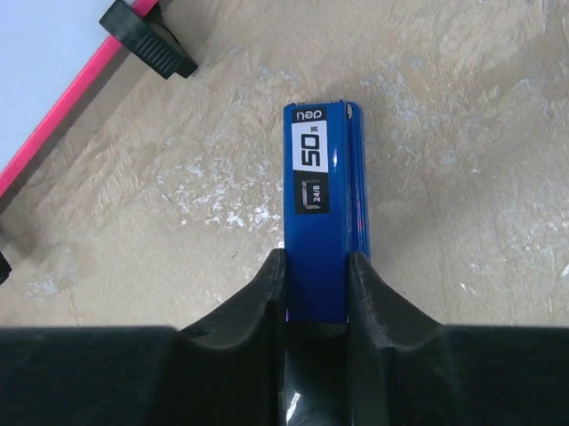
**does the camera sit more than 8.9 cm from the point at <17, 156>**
Yes.

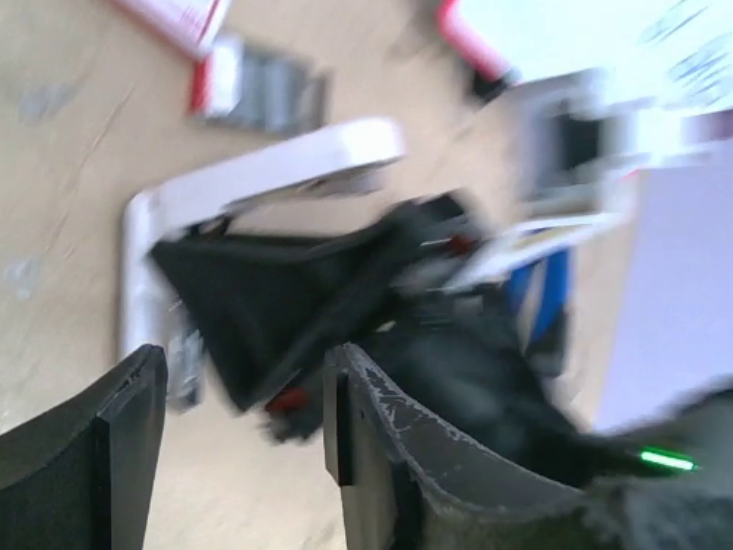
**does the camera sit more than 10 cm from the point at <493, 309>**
Yes.

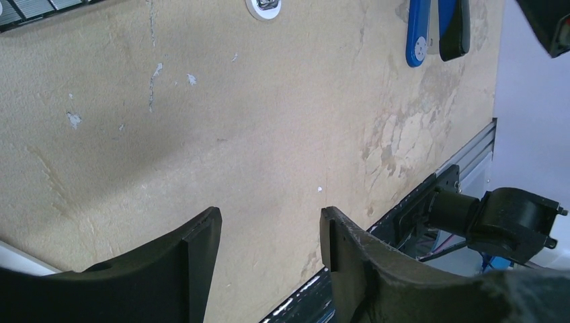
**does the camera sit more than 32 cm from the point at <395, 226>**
Yes.

